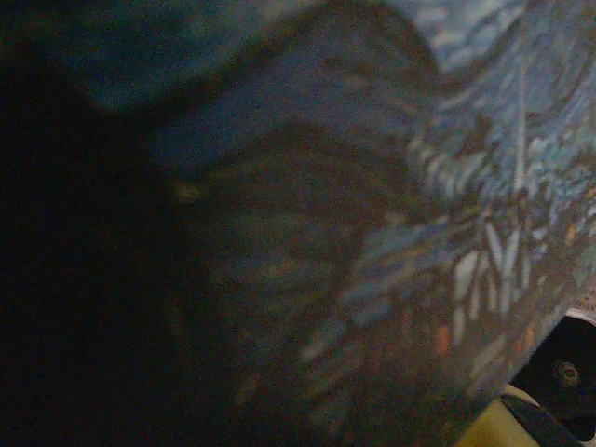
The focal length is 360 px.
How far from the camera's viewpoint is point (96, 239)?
3.8cm

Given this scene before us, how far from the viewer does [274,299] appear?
0.161 feet

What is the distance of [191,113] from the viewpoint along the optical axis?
3.9 centimetres

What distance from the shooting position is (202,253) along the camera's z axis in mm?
44

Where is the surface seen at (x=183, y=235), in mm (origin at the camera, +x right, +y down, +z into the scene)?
(-14, 1, 42)

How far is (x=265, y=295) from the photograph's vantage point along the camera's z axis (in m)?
0.048

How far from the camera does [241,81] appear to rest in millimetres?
41

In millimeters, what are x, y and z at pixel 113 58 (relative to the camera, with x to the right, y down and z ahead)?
(-19, -16, 36)

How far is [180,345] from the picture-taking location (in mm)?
45

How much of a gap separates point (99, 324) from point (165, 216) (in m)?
0.014

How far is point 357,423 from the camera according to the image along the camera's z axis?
0.207 feet

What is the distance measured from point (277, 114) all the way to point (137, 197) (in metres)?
0.019

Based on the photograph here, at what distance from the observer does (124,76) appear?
36mm

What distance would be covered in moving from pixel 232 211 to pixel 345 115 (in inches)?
0.79

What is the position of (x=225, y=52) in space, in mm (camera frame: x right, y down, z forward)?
(-8, -19, 40)

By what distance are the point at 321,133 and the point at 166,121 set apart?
0.019 metres

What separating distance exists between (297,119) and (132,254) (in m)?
0.025
